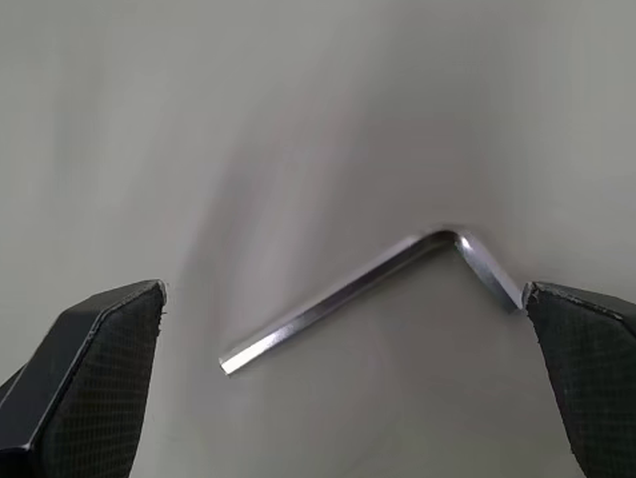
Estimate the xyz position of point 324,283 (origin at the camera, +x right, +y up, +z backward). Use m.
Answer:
(0.001, -0.011, -0.129)

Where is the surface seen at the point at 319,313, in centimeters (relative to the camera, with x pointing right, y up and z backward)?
(0.0, -1.8, -12.7)

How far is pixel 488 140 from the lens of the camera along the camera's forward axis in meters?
0.127

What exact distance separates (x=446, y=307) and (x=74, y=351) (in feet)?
0.262

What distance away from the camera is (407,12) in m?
0.144

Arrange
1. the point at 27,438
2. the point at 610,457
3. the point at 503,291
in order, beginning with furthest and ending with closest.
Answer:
the point at 503,291, the point at 610,457, the point at 27,438

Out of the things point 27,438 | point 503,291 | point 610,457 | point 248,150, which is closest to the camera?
point 27,438

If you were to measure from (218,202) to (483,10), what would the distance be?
8.4 centimetres

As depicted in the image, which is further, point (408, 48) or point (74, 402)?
point (408, 48)

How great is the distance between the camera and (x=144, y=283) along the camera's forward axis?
95mm

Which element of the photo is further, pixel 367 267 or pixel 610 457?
pixel 367 267

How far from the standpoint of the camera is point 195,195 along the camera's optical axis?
14.8cm

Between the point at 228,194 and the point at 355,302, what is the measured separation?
47mm

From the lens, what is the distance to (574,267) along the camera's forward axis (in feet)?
0.371

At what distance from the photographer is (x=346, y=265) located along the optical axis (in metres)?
0.129

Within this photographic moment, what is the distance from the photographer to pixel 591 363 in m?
0.082

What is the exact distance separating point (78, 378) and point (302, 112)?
0.102 m

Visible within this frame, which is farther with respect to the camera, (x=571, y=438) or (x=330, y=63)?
(x=330, y=63)

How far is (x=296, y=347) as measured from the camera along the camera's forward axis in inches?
4.95

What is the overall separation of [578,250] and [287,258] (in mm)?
65

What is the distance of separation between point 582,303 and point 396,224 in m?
0.050

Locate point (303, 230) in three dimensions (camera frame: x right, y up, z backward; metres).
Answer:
(-0.004, 0.002, -0.135)

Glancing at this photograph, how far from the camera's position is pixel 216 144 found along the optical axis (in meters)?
0.150
